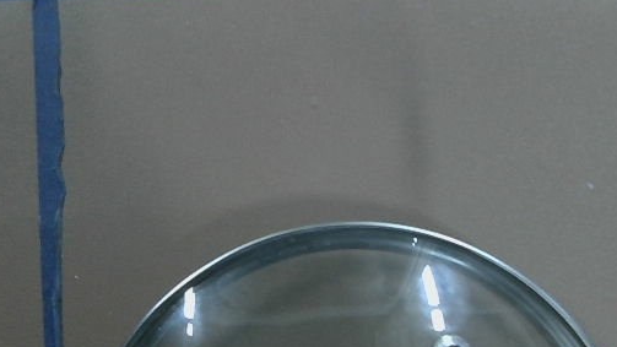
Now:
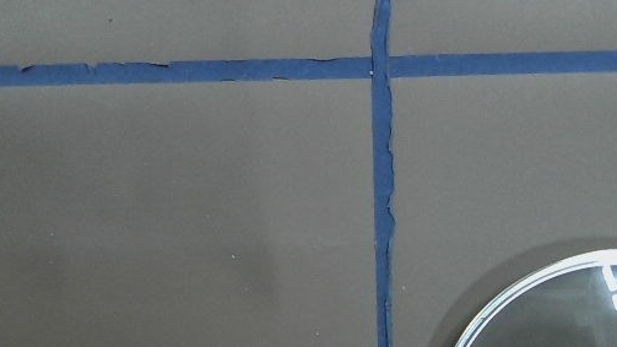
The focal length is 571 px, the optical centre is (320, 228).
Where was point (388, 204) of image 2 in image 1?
[55, 165]
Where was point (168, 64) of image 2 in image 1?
out of view
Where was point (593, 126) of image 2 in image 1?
[327, 55]
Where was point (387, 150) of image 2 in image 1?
[53, 93]
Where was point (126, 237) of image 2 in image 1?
out of view
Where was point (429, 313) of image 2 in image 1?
[111, 310]
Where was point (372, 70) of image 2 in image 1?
out of view
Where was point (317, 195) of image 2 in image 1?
out of view
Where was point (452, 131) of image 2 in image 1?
[137, 66]
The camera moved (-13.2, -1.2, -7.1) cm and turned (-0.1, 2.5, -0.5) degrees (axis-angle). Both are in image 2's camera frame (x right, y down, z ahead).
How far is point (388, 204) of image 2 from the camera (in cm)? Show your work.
Same point in image 1: (55, 165)
Lens distortion: small
With the camera's turn undone = (55, 165) rotated by (0.1, -2.5, 0.5) degrees = (25, 160)
Disparity in x = 25 - 388 = -363 px
Pixels from centre = 25 - 320 = -295 px
Depth = (focal length * move right - pixels from centre * move ahead) / disparity = (571 * (-13.2) - (-295) * (-7.1)) / (-363) = (-7537.2 - 2094.5) / (-363) = -9631.7 / (-363) = 26.5 cm
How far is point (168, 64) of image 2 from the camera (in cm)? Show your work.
Same point in image 1: out of view, so can't triangulate
Estimated depth: about 26.5 cm
